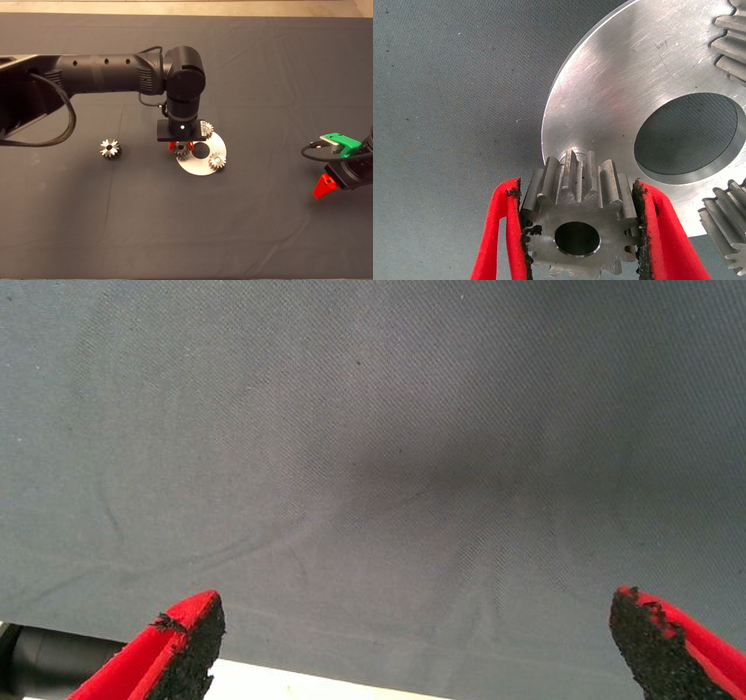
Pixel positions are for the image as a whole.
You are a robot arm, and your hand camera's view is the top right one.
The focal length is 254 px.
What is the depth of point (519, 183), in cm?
9.0
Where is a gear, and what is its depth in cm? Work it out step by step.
Position in the image: (580, 225)
Edge pixels: (521, 214), (636, 214)
Size in pixels = 636 - 521 = 115 px
Real size: about 3.6 cm
Distance = focal length * real size / size in pixels = 254 * 3.6 / 115 = 8.0 cm
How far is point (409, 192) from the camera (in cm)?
14.9
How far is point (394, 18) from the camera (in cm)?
10.1
